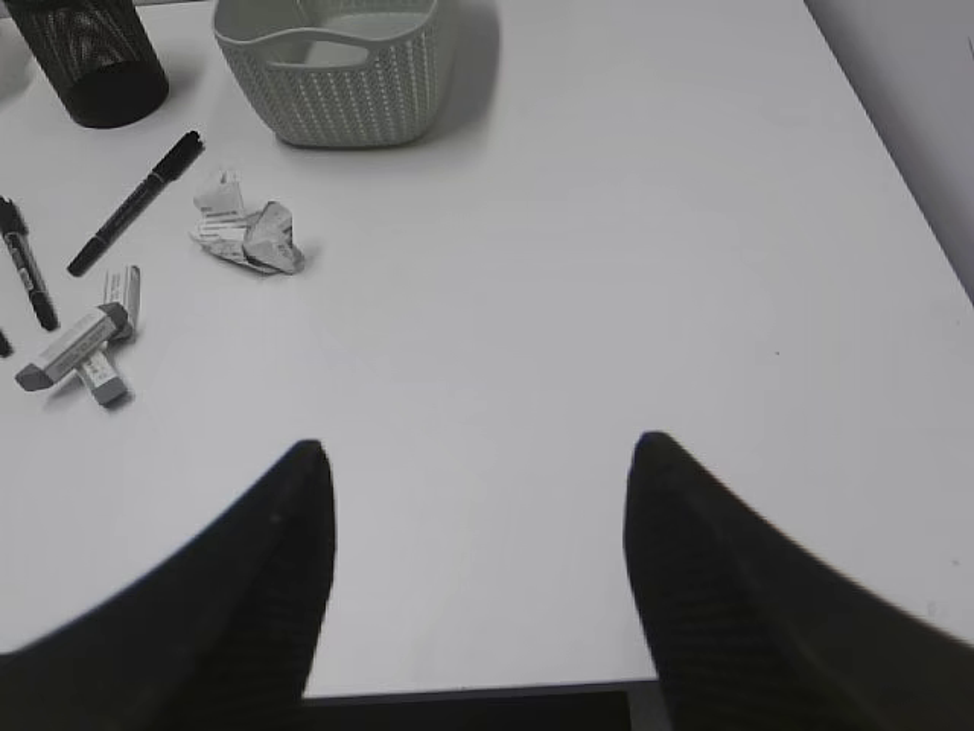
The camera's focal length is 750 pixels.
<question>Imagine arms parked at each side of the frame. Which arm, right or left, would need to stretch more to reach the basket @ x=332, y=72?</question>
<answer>right</answer>
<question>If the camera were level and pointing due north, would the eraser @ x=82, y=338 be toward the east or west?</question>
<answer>west</answer>
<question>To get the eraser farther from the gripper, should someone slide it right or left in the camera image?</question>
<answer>left</answer>
